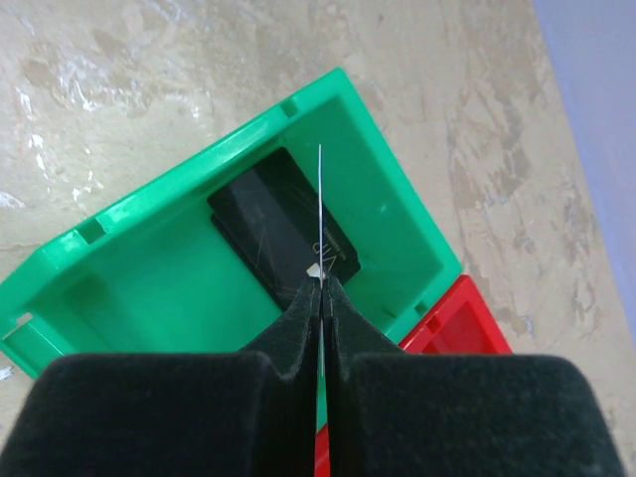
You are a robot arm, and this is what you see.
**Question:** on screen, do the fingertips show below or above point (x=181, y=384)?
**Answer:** Above.

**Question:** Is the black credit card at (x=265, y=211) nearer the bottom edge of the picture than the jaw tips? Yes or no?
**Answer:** No.

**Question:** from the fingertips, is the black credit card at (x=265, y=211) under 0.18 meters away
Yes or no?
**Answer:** Yes.

